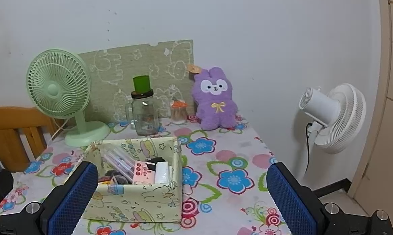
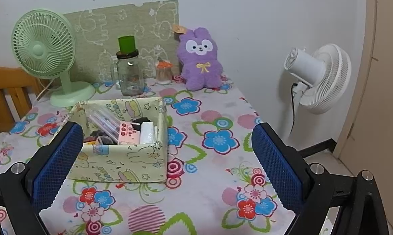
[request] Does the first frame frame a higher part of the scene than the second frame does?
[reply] yes
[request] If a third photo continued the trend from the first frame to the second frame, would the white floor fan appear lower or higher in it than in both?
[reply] higher
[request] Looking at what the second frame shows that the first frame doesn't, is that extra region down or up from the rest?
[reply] down
